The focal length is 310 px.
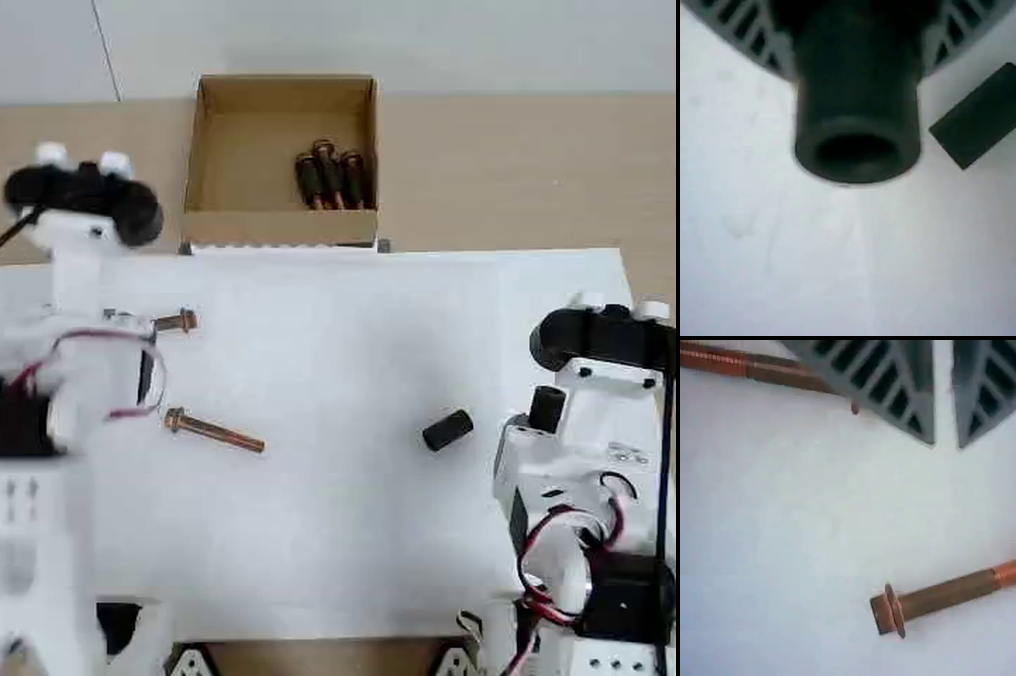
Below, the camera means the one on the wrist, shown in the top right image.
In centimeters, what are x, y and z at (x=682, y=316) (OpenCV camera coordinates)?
(-12.2, 10.9, 23.9)

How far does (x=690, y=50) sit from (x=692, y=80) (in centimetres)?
2.7

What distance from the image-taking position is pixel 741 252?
247 mm

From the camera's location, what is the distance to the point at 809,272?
0.237 m

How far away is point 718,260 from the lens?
0.810ft

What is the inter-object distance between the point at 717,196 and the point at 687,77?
111 millimetres

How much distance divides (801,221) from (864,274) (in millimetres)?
63

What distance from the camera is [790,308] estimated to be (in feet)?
0.760

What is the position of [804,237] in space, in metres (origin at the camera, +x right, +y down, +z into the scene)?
(-0.033, 0.054, 0.244)

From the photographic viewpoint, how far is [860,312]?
8.88 inches

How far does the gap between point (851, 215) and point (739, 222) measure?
8.8 cm

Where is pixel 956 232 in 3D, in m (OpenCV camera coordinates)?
(0.081, 0.048, 0.233)

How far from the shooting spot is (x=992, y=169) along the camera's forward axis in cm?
24.1

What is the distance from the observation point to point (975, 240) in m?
0.229

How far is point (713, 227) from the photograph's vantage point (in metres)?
0.254

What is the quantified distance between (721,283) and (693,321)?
32mm

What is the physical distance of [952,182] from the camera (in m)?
0.242
